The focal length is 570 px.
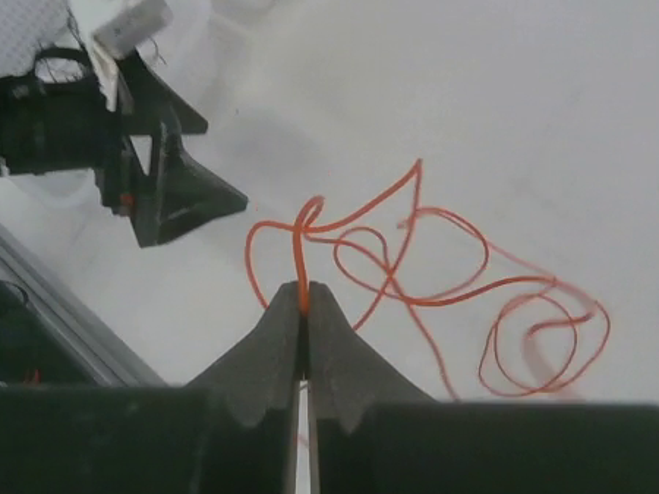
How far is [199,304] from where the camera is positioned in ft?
1.91

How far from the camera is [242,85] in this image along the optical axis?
642 mm

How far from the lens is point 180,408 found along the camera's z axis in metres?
0.03

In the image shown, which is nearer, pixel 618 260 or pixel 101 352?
pixel 618 260

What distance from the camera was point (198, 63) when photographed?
59.7 cm

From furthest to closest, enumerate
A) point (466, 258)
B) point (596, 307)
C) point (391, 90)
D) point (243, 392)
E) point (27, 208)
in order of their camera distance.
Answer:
point (27, 208) → point (391, 90) → point (466, 258) → point (596, 307) → point (243, 392)

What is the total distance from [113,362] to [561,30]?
0.56 meters

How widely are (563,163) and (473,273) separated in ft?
0.42

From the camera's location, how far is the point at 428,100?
572 mm

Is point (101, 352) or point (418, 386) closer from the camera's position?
point (418, 386)

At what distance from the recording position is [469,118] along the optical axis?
0.56m

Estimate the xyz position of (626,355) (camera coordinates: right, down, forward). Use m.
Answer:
(0.235, 0.086, 0.463)

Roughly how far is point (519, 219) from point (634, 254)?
3.77 inches

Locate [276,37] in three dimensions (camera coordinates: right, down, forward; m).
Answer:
(-0.062, -0.241, 0.648)

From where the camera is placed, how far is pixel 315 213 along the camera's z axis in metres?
0.57

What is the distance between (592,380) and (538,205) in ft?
0.50

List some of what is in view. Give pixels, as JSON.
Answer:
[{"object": "red-orange wire", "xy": [302, 255]}]

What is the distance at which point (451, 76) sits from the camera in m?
0.57
